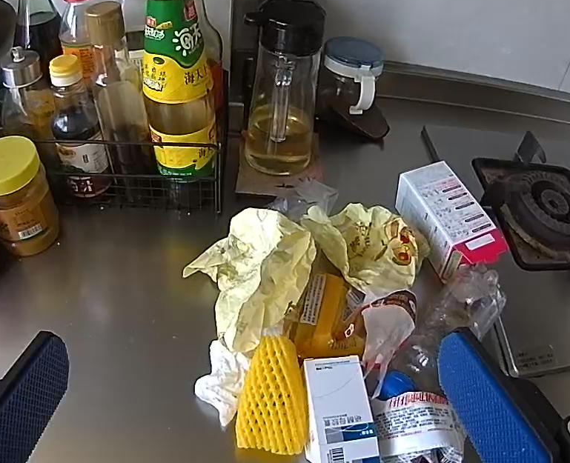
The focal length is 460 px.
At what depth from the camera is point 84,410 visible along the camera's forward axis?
33.1 centimetres

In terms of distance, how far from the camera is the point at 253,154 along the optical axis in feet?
1.722

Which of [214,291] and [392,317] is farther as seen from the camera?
[214,291]

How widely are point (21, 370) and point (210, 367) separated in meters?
0.300

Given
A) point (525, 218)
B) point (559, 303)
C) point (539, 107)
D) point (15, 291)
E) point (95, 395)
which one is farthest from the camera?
point (539, 107)

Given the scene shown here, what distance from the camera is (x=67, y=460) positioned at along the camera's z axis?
0.983 feet

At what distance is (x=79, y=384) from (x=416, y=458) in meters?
0.278

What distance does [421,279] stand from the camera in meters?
0.464

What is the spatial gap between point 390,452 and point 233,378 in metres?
0.137

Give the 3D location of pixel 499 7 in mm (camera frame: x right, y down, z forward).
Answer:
(343, -343, 597)

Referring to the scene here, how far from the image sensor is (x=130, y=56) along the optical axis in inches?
14.93

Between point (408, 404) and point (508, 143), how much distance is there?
487mm

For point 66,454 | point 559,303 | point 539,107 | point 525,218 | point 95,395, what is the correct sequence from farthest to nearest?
point 539,107 → point 525,218 → point 559,303 → point 95,395 → point 66,454

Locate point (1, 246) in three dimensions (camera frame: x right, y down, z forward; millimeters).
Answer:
(-302, 20, 421)

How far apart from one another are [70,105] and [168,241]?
17.1 cm

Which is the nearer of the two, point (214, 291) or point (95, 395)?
point (95, 395)

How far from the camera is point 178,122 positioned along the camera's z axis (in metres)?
0.407

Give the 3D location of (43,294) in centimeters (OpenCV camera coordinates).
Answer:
(-23.3, 6.4, 39.7)

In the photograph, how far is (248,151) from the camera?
526mm

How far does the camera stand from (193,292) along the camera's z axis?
42.2 centimetres

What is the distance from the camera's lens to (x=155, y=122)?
409 millimetres

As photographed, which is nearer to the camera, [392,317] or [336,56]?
[392,317]

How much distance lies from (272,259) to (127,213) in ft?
0.738
